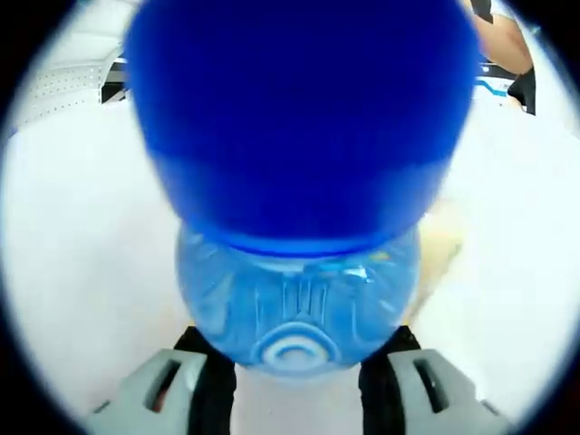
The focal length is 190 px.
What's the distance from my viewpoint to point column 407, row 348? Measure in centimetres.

Depth: 5.8 centimetres.

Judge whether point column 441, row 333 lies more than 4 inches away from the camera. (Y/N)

Y

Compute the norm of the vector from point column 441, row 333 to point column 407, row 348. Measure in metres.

About 0.151 metres, straight-line.

